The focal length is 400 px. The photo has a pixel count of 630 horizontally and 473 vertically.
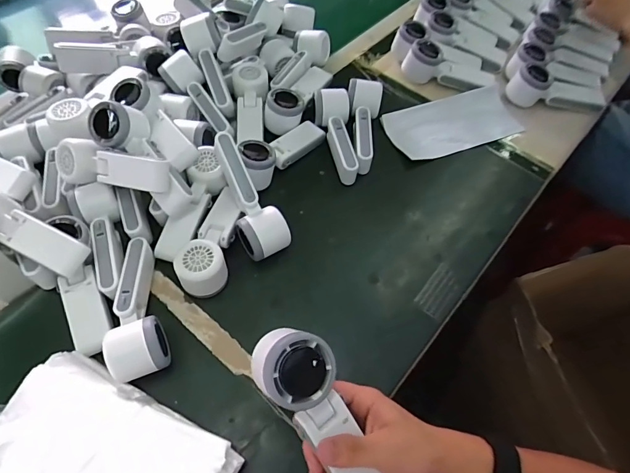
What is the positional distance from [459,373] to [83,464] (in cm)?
77.8

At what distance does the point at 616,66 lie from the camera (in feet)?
2.333

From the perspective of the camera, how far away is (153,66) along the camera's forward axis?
64.8 cm

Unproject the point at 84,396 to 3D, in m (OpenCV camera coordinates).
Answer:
(-0.228, 0.158, 0.396)

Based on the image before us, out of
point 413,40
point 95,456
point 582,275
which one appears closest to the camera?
point 95,456

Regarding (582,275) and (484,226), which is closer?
(484,226)

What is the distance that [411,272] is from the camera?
0.529 metres

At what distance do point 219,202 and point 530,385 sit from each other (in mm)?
591

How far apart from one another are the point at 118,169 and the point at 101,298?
15.7 cm

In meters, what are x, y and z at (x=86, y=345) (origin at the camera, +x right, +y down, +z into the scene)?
(-0.253, 0.120, 0.444)

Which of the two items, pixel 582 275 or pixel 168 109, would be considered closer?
pixel 168 109

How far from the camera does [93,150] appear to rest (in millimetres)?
506

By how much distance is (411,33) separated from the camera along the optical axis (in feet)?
2.340

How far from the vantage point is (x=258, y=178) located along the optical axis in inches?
22.62

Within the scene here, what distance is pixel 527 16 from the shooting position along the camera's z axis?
2.629ft

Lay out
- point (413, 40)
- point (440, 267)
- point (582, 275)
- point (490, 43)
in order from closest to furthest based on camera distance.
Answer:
point (440, 267)
point (413, 40)
point (490, 43)
point (582, 275)

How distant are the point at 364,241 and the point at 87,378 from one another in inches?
14.11

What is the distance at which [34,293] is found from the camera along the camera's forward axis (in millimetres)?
479

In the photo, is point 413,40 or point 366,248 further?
point 413,40

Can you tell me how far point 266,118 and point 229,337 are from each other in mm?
343

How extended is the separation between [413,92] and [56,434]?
700mm

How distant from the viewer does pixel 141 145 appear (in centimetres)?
50.7

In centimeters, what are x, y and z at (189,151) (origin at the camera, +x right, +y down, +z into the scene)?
(-16.7, -11.2, 53.1)
